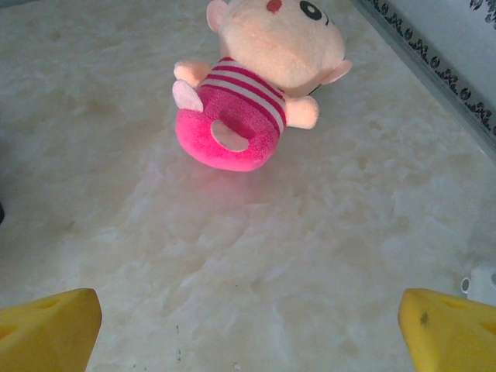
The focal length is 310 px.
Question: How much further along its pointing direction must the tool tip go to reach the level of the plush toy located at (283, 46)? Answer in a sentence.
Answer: The gripper's remaining advance to be level with the plush toy located at (283, 46) is 8 inches.

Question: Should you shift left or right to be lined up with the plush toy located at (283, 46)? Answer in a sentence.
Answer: In the photo, the plush toy located at (283, 46) is found to the right of the gripper.

